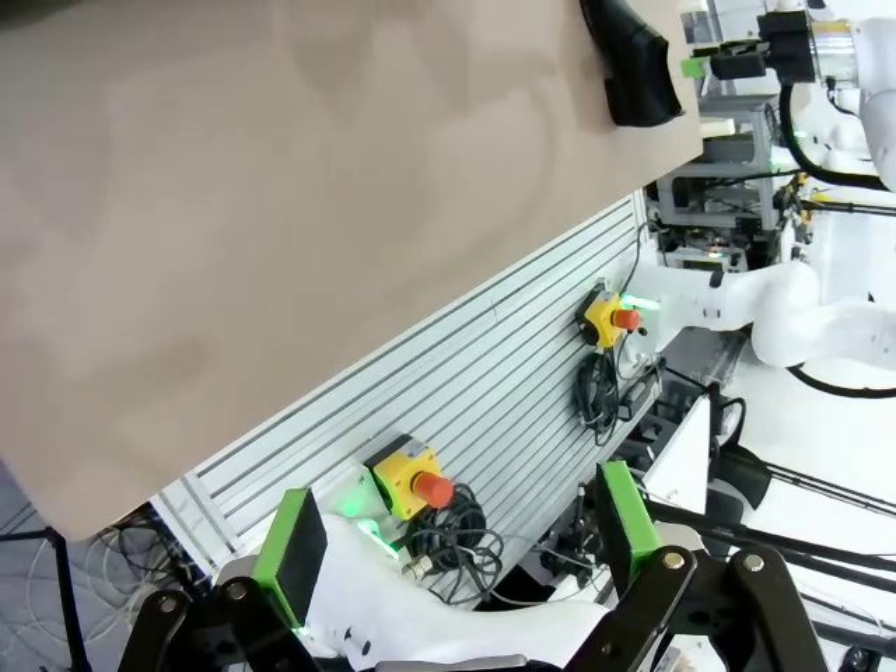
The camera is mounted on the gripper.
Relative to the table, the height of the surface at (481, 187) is 0 millimeters.
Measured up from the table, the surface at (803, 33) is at 299 millimeters.
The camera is 361 millimeters above the table.
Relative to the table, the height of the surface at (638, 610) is 335 millimeters.
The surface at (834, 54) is 334 millimeters above the table.
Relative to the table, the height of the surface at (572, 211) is 0 millimeters.
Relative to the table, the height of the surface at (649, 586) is 333 millimeters.
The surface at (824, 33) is 326 millimeters above the table.
